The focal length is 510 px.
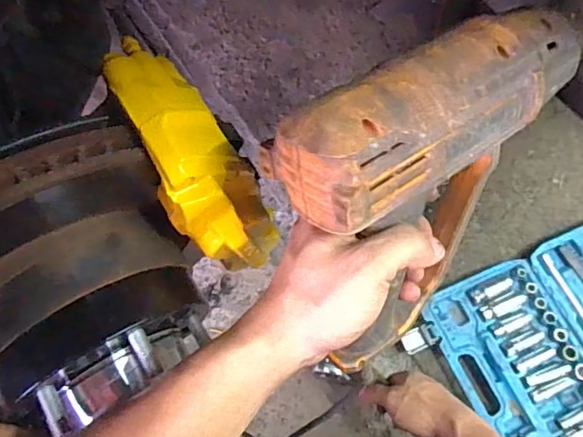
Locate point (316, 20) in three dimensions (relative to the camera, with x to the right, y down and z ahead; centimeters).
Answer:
(4.7, -39.6, 102.5)

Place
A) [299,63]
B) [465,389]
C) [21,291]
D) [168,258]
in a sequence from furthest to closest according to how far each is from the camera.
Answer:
[299,63], [465,389], [168,258], [21,291]

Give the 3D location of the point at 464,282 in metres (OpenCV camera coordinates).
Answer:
(0.269, 0.101, 0.857)

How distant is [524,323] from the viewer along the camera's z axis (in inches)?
32.71

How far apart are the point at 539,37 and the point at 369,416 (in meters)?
0.633

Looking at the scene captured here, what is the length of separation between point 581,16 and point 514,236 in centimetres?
62.7

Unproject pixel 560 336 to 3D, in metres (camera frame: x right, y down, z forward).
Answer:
(0.396, 0.175, 0.827)

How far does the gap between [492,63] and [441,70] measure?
0.030 m

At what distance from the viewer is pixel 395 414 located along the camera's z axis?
0.616 meters

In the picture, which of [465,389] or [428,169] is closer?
[428,169]

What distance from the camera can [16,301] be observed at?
1.069ft

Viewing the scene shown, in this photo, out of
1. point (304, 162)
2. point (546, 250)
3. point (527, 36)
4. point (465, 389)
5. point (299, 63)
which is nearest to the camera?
point (304, 162)

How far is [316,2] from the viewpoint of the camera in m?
1.036

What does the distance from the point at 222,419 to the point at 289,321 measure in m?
0.065

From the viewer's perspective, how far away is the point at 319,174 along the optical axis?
0.247 m

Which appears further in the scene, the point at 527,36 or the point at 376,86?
the point at 527,36

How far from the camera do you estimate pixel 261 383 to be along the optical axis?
29.4 cm

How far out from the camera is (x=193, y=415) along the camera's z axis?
0.913 ft

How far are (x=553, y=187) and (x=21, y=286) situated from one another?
0.876 metres

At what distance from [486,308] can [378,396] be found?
27.0 cm

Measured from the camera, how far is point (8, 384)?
34.2cm

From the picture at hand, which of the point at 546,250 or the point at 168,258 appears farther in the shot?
the point at 546,250

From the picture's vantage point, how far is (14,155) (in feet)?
0.894
